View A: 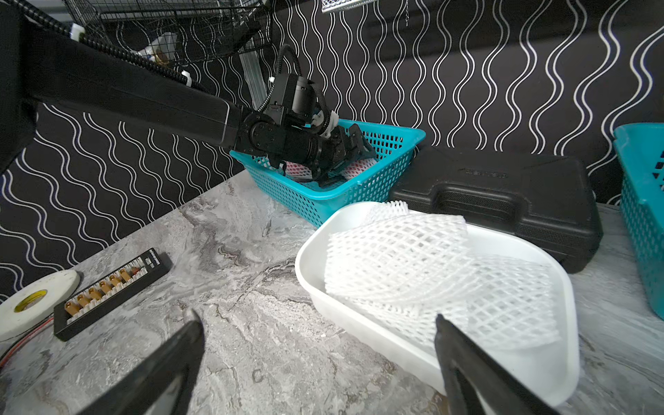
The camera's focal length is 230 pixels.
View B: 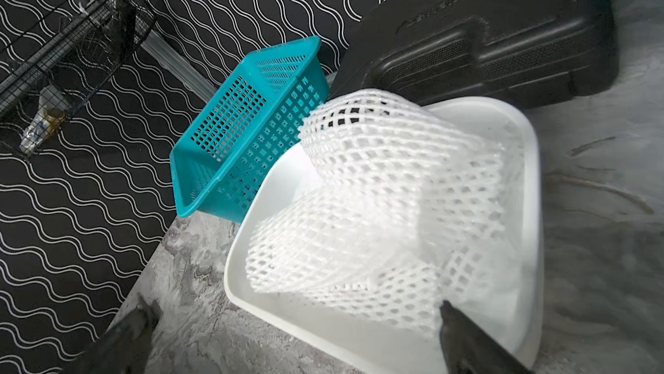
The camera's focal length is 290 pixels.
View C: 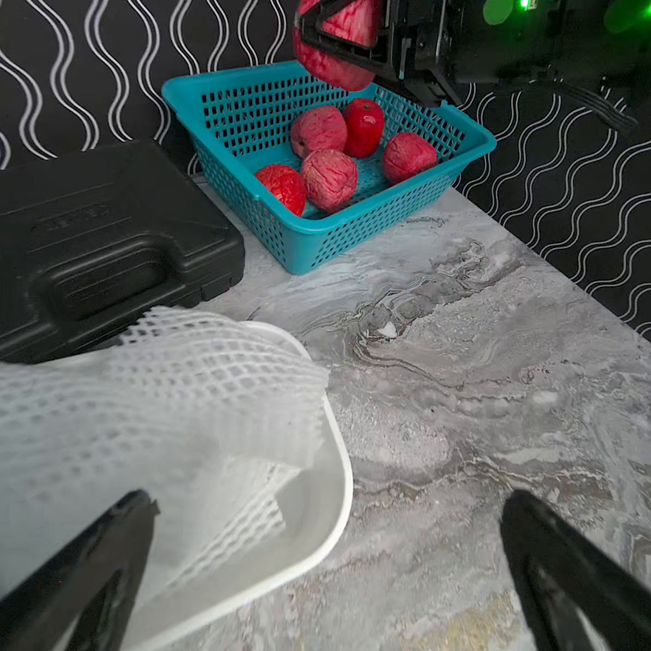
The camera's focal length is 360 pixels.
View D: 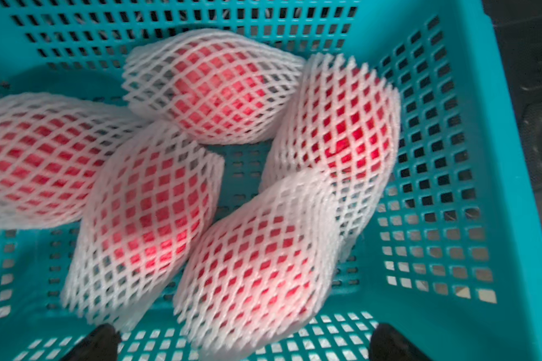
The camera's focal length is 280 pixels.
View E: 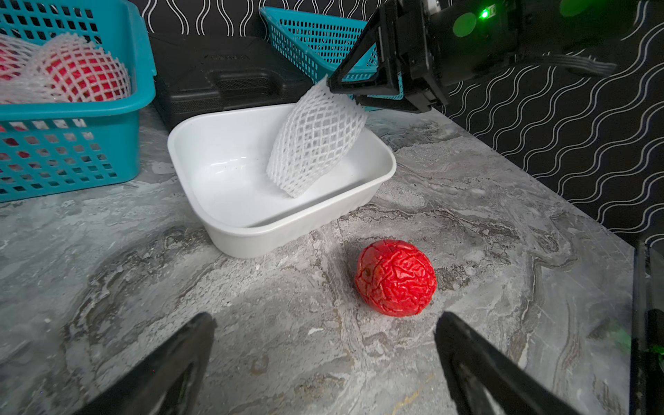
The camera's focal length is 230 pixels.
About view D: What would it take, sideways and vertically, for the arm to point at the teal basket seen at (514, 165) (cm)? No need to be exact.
right 14, then up 3

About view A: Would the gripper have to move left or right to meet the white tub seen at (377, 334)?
right

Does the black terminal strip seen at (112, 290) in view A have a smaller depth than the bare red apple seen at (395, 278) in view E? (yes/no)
no

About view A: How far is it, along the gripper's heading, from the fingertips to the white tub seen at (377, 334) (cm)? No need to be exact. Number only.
7

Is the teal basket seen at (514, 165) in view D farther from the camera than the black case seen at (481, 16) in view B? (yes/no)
no

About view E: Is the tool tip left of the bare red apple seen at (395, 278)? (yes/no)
yes

